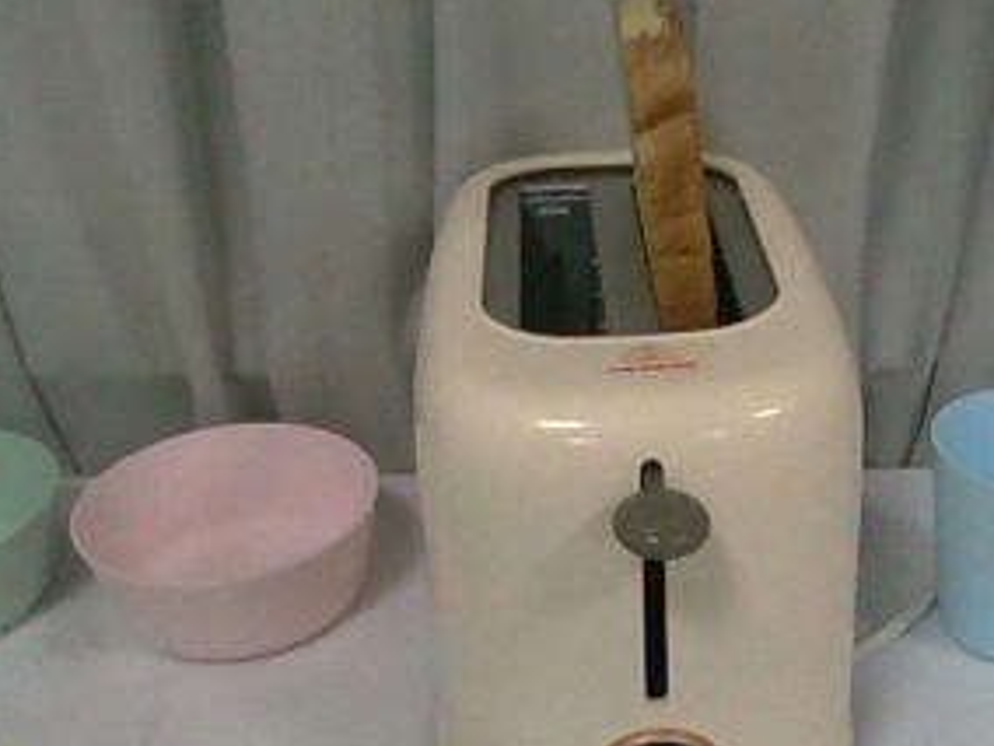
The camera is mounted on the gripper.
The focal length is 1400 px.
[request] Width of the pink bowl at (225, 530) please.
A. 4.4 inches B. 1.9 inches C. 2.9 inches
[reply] A
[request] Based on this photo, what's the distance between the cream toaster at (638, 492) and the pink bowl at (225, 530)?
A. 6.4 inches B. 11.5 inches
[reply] B
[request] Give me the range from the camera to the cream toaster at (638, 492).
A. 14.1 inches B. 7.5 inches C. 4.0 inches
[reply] A
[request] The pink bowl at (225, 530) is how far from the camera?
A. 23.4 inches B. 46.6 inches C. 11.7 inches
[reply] A
